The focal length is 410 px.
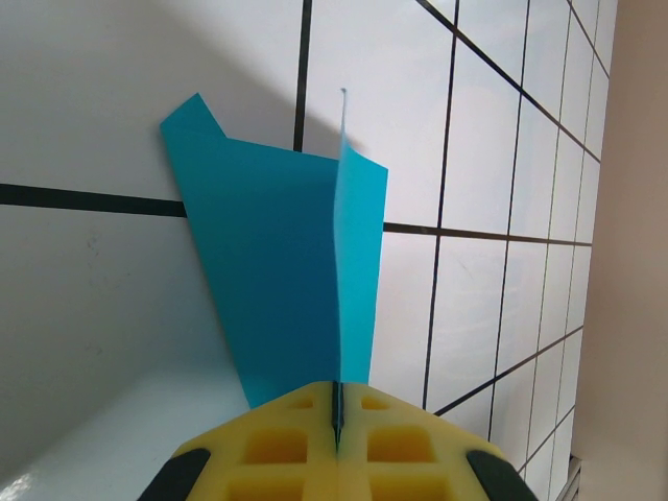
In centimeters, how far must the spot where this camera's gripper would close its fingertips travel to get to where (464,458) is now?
3.8

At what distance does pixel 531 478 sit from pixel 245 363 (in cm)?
39.0

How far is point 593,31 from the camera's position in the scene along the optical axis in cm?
41.6

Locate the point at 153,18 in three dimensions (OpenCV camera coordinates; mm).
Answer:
(-42, -56, 97)

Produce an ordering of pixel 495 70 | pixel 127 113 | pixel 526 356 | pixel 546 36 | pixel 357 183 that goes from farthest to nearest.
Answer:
pixel 526 356 > pixel 546 36 > pixel 495 70 > pixel 357 183 > pixel 127 113

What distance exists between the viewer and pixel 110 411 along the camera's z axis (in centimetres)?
9.8

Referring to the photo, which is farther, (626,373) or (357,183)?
(626,373)

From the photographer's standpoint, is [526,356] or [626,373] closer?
[526,356]

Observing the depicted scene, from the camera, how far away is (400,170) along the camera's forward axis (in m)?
0.179

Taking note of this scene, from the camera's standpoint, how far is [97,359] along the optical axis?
95 millimetres

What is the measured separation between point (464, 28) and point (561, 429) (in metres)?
0.454

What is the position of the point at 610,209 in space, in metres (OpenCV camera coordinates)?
(0.365, -0.057, 0.537)

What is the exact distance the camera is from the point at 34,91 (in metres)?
0.082

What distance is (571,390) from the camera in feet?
1.612

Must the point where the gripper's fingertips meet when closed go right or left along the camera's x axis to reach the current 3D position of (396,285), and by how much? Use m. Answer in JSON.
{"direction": "right", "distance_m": 0.027}

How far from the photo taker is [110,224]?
3.71 inches

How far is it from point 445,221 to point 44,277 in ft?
0.579

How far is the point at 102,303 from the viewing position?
9.5 centimetres

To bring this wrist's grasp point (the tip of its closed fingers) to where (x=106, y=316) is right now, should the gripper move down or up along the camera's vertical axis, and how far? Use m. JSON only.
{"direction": "up", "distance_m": 0.019}

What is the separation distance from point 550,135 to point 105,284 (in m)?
0.351

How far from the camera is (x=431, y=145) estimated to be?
0.647 ft

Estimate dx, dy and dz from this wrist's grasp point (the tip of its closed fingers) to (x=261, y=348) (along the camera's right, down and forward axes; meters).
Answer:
(-0.023, -0.005, 0.031)

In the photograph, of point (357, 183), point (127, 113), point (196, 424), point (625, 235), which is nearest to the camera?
point (127, 113)

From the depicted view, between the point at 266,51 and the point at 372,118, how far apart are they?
0.054 metres

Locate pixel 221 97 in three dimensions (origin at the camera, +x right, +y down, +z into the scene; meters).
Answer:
(-0.030, -0.042, 0.112)

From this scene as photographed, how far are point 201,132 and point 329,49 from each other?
6.0 cm

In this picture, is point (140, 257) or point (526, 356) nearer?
point (140, 257)
